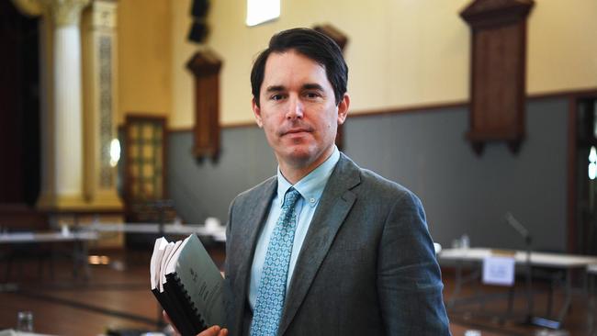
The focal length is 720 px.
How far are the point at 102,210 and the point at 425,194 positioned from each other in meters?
6.08

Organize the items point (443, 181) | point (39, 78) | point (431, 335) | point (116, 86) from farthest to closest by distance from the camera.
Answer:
point (39, 78) → point (116, 86) → point (443, 181) → point (431, 335)

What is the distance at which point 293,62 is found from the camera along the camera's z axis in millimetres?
1421

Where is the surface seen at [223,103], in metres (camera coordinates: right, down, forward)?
(-0.56, -0.49, 5.43)

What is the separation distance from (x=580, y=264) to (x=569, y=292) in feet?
3.26

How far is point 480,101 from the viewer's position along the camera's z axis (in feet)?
22.3

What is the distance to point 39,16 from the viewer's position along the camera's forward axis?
11617 millimetres

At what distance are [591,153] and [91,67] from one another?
8.63m

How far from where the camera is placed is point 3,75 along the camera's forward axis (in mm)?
13422

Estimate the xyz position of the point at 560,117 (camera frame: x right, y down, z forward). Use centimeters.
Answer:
(204, -39, 561)

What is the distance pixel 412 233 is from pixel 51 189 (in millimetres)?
9742

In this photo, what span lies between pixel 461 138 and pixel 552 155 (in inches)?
36.1

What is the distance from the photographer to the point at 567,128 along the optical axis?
212 inches

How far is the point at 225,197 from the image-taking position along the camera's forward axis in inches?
233

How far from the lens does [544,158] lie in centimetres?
591

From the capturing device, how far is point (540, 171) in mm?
5805

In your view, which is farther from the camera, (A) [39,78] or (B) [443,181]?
(A) [39,78]

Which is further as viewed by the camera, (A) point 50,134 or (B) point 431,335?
(A) point 50,134

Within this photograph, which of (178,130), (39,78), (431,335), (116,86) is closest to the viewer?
(431,335)

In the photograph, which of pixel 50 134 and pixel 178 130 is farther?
pixel 50 134

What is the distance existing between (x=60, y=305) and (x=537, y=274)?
4757mm

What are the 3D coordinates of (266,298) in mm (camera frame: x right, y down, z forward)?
(-65, 269, 1479)

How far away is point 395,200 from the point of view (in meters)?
1.35
